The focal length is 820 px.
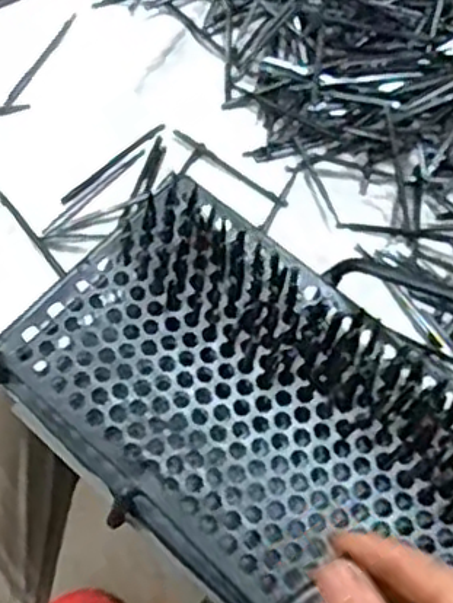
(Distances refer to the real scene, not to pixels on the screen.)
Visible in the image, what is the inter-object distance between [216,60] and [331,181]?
0.408 feet

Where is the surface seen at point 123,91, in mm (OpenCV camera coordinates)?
(-72, -146, 560)

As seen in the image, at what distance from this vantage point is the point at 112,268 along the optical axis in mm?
419

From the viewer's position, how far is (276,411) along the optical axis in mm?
404

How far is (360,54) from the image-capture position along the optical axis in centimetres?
57.6

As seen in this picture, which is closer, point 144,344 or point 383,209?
point 144,344

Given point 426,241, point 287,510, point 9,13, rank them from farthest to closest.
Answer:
point 9,13 > point 426,241 > point 287,510

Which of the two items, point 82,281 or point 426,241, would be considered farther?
point 426,241

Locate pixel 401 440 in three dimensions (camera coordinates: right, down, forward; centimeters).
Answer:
(8.1, 6.4, 40.1)

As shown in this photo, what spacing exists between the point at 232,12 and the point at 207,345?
0.295 m

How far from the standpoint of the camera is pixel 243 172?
0.547 meters

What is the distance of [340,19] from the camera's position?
585 millimetres

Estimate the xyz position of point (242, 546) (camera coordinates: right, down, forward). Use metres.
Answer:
(0.006, 0.108, 0.376)

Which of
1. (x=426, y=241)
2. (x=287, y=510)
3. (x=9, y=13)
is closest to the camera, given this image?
(x=287, y=510)

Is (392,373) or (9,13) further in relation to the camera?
(9,13)

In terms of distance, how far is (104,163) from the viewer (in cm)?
53.9

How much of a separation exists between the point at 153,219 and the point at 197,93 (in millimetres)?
174

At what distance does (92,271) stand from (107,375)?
0.056 meters

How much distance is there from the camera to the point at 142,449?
38.3cm

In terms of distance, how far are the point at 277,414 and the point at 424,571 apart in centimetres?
11.8

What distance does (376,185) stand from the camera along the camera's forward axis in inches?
21.63

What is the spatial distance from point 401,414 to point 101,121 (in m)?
0.282

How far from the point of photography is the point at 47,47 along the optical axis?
57.2cm
